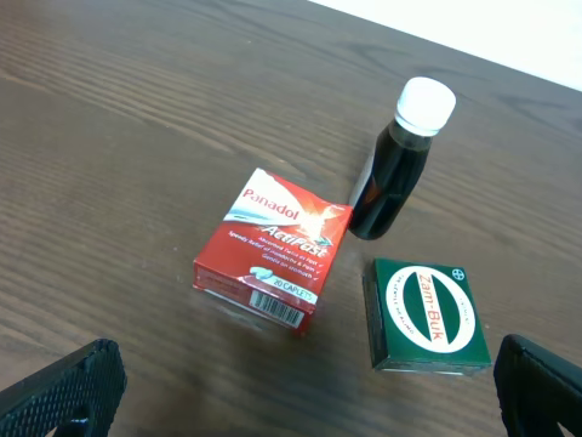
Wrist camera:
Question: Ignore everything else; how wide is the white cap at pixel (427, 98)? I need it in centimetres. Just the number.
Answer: 3

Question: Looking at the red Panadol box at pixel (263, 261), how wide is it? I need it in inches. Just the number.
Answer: 3

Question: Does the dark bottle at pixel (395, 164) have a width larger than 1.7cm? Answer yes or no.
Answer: yes

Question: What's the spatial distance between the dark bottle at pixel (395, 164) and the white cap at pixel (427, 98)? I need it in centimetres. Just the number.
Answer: 4

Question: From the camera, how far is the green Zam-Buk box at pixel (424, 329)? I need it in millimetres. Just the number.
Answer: 222

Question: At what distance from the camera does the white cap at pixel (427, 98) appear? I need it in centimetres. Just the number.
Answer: 22

